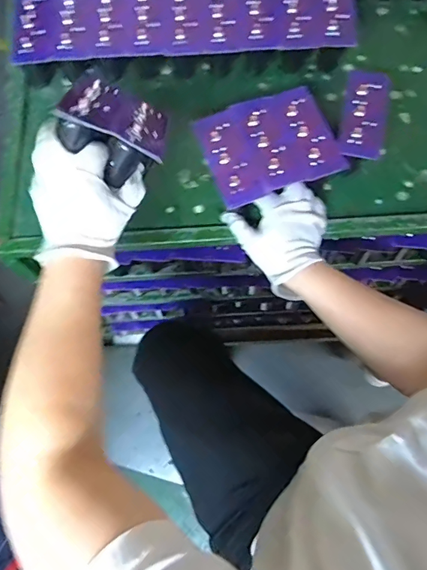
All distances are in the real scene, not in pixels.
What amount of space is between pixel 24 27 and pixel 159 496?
1037 mm

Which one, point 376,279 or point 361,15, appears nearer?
point 361,15

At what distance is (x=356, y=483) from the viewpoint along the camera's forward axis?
29.6 cm

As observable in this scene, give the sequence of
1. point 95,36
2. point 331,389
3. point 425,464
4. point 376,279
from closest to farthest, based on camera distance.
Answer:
point 425,464
point 95,36
point 376,279
point 331,389

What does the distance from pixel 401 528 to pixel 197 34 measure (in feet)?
2.069

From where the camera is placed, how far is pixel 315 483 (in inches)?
12.09

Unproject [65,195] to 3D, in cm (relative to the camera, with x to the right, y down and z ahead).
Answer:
(-14.0, -8.5, 42.2)

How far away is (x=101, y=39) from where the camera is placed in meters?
0.630

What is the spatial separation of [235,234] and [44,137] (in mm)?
247

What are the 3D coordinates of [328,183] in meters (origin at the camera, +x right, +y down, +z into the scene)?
(0.158, -0.138, 0.608)

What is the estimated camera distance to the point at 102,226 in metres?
0.436

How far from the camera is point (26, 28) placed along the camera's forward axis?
63.6cm

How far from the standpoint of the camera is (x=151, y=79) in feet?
2.227

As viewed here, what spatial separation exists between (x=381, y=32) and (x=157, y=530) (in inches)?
29.91

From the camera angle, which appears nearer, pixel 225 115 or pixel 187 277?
pixel 225 115

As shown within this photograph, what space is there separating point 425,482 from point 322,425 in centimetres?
91.5

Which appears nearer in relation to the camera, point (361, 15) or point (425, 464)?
point (425, 464)

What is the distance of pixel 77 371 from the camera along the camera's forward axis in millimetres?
352

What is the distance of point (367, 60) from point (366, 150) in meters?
0.203

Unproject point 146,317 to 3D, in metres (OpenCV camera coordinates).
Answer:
(-0.140, 0.068, 0.920)

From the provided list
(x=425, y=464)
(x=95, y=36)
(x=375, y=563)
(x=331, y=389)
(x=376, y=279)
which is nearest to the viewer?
(x=375, y=563)

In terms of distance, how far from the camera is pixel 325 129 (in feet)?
1.878

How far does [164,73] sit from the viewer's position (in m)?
0.678
